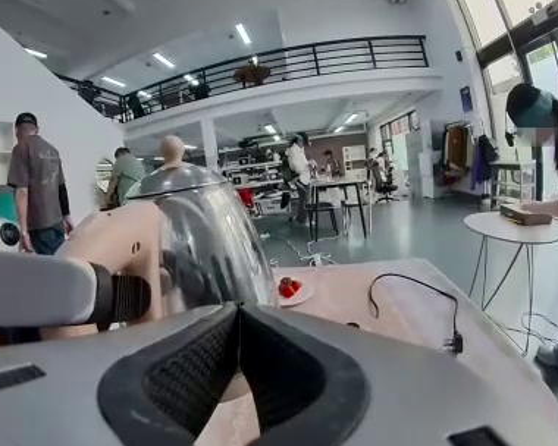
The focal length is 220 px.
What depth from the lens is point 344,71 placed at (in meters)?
3.89

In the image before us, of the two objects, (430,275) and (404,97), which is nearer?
(430,275)

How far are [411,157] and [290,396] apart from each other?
223.88 inches

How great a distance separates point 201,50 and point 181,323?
5.96 meters

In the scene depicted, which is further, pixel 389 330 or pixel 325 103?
pixel 325 103

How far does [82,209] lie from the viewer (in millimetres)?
2137

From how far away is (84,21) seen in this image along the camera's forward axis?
2.47 metres

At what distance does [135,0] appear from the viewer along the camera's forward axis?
8.568 feet

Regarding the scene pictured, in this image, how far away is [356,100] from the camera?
443.9 centimetres

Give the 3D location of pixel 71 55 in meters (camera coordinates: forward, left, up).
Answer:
(3.020, 4.964, 4.057)

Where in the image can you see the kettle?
(198,231)

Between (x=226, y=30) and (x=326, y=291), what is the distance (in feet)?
18.23

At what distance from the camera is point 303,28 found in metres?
3.65

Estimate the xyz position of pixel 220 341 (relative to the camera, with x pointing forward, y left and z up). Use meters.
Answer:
(0.093, 0.024, -0.054)

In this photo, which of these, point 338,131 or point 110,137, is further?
point 338,131

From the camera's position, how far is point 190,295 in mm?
134

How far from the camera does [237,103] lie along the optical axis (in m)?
4.11

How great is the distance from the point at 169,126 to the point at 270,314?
211.17 inches
